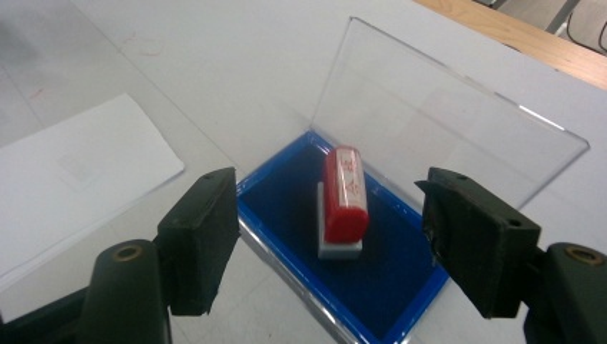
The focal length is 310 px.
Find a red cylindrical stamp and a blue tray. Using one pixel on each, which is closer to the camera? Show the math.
Red cylindrical stamp: pixel (347, 215), depth ~ 15.0 cm
Blue tray: pixel (375, 290), depth ~ 17.3 cm
Compare the depths: 15.0 < 17.3
Answer: red cylindrical stamp
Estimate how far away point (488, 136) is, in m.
0.217
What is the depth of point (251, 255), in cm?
19.7
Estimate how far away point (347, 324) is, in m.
0.163
